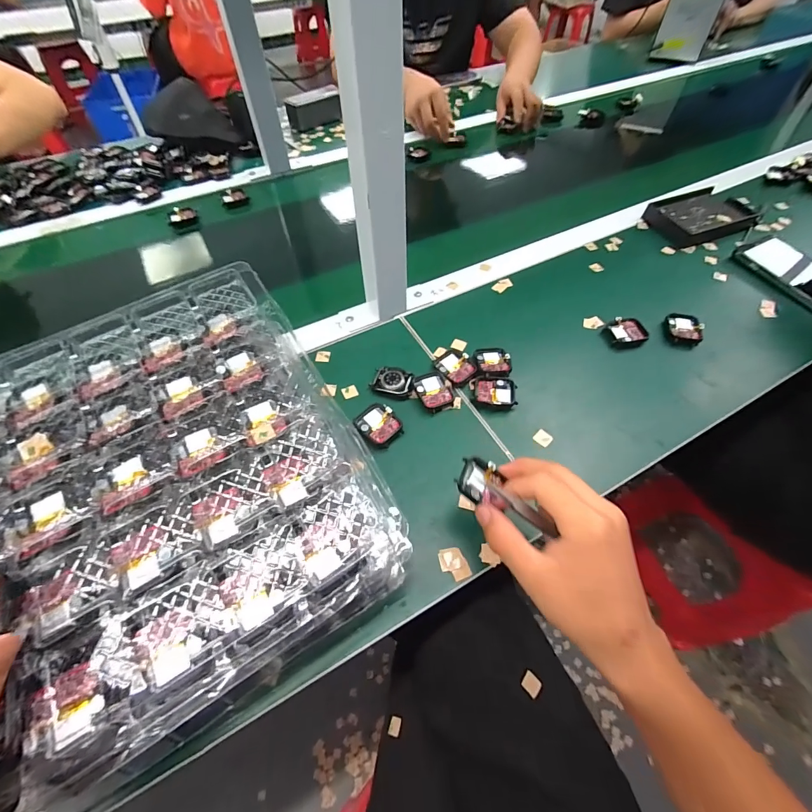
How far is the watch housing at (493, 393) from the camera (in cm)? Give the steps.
Edges: (470, 393), (515, 393)
Real size ≈ 4.9 cm
Size in pixels = 515 - 470 = 45 px
Focal length ≈ 380 px
Distance = focal length * real size / size in pixels = 380 * 4.9 / 45 = 41.4 cm
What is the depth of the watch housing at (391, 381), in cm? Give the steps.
Edges: (369, 385), (413, 384)
Real size ≈ 4.9 cm
Size in pixels = sqrt((413 - 369)^2 + (385 - 384)^2) = 44 px
Distance = focal length * real size / size in pixels = 380 * 4.9 / 44 = 42.3 cm
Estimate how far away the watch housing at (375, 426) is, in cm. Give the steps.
Edges: (366, 409), (392, 441)
Real size ≈ 4.3 cm
Size in pixels = sqrt((392 - 366)^2 + (441 - 409)^2) = 41 px
Distance = focal length * real size / size in pixels = 380 * 4.3 / 41 = 39.9 cm
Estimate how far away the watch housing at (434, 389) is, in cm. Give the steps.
Edges: (426, 373), (441, 411)
Real size ≈ 4.3 cm
Size in pixels = sqrt((441 - 426)^2 + (411 - 373)^2) = 41 px
Distance = focal length * real size / size in pixels = 380 * 4.3 / 41 = 39.9 cm
